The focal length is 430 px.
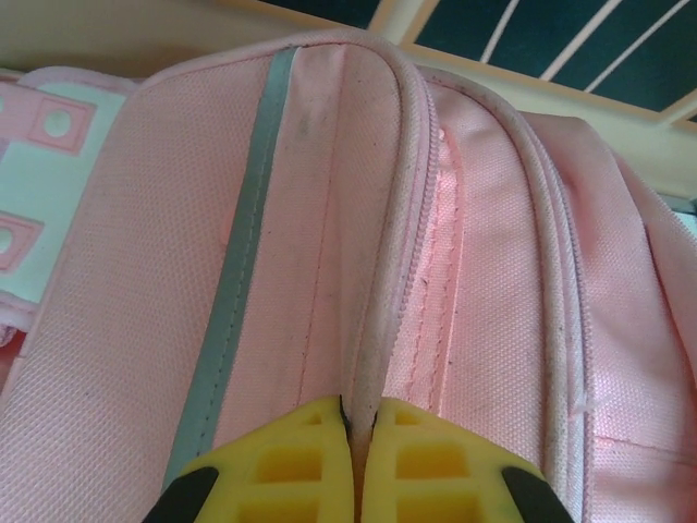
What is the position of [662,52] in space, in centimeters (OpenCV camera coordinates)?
(29.0, -19.4, 39.2)

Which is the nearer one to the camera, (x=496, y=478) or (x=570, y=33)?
(x=496, y=478)

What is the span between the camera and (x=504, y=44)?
37.5 cm

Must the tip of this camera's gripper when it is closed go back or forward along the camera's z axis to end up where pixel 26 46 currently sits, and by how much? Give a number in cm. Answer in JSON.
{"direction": "forward", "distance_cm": 25.3}

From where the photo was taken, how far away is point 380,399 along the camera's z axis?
3.42 inches

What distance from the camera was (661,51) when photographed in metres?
0.390

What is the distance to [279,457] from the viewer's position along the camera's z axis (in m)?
0.071

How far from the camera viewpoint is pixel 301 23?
34.5 cm

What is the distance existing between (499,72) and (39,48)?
15.71 inches

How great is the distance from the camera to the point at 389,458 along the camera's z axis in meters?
0.068

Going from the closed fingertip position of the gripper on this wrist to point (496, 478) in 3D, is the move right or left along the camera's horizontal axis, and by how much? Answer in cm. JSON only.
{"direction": "right", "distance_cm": 2.0}

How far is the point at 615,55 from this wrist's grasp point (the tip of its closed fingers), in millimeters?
447

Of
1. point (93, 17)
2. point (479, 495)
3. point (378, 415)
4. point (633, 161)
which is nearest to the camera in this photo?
point (479, 495)

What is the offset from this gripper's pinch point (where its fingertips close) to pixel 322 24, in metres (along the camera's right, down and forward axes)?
(-0.021, -0.229, 0.255)

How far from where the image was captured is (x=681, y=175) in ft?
1.962

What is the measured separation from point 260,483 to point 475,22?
0.391 metres

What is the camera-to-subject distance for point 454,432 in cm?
7.5

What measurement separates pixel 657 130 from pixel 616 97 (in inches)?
3.98

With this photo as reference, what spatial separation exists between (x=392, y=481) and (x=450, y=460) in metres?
0.013

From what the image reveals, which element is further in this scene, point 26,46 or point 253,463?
point 26,46

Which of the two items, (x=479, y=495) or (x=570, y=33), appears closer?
(x=479, y=495)

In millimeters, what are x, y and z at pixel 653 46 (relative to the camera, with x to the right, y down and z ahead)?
(277, -196, 384)

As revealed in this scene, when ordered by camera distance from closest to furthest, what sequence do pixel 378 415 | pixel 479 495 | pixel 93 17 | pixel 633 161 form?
pixel 479 495, pixel 378 415, pixel 93 17, pixel 633 161

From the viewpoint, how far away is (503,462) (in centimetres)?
6.5

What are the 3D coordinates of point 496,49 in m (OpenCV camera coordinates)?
(0.133, -0.190, 0.380)

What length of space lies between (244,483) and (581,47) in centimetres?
45.1
